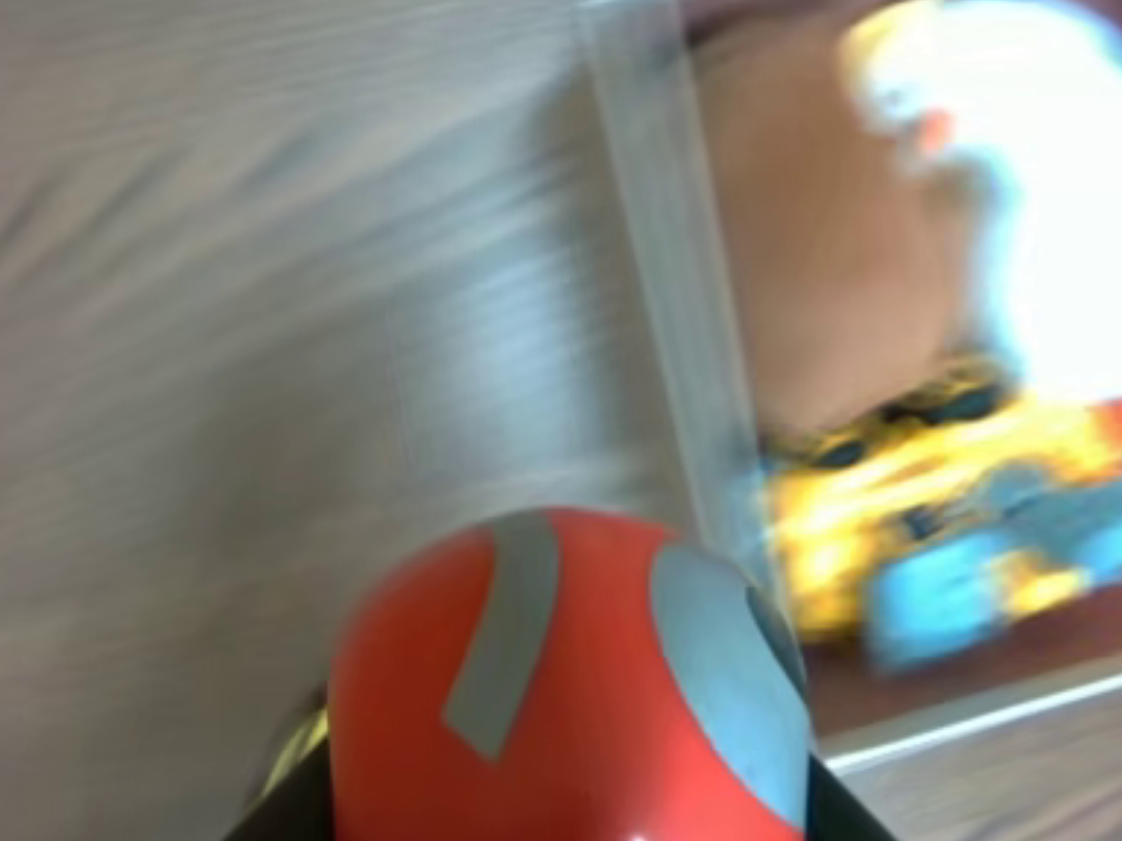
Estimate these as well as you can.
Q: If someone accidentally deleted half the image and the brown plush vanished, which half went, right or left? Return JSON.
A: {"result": "right"}
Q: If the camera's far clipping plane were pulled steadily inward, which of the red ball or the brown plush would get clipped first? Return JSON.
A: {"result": "the brown plush"}
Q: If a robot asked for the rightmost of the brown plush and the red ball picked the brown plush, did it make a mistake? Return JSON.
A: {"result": "no"}
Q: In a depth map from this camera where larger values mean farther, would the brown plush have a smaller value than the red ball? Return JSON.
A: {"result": "no"}
